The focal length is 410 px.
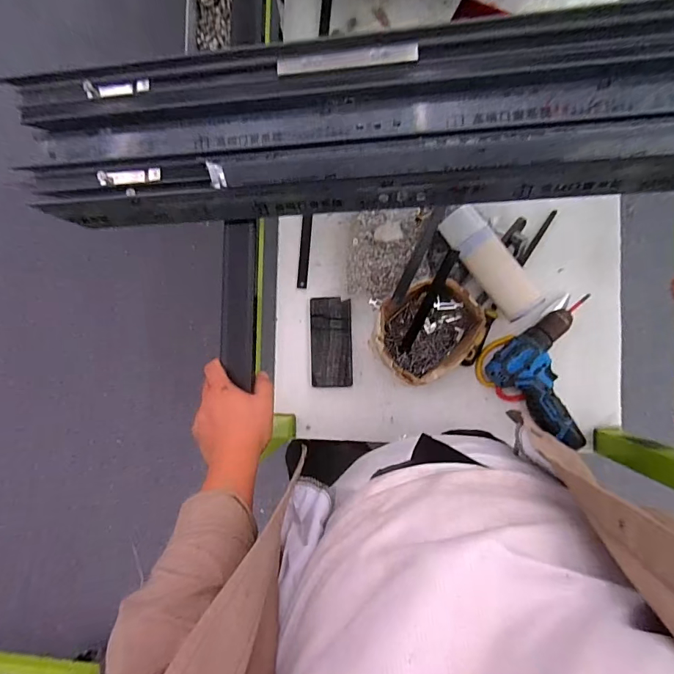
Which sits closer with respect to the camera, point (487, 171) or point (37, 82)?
point (487, 171)

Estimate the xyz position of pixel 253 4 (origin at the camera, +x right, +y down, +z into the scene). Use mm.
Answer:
(-110, -435, 541)

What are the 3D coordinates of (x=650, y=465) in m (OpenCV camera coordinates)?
(0.448, 0.184, 0.591)

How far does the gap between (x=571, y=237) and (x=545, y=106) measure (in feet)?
0.966

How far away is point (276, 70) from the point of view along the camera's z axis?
1.576 ft

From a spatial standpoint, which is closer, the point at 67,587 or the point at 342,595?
the point at 342,595

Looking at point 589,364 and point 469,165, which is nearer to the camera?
point 469,165

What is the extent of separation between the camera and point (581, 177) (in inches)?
17.69

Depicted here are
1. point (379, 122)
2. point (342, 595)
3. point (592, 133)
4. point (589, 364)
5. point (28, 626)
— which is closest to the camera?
point (342, 595)

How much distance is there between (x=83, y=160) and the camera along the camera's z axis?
0.540 meters

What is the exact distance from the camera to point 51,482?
5.096 ft

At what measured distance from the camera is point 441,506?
32.6 centimetres

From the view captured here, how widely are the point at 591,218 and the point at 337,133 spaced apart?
1.491ft

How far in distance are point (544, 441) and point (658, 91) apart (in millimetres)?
392

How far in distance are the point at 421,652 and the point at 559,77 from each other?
0.555m

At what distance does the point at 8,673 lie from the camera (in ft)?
4.345

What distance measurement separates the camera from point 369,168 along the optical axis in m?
0.452

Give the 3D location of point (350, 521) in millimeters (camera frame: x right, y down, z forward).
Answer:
(13, 169, 375)

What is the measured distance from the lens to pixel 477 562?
25.9 cm

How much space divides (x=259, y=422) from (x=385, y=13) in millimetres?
771

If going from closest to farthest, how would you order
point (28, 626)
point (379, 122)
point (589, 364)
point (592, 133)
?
point (592, 133) < point (379, 122) < point (589, 364) < point (28, 626)

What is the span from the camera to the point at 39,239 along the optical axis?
6.025ft

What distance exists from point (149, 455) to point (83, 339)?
0.561 meters
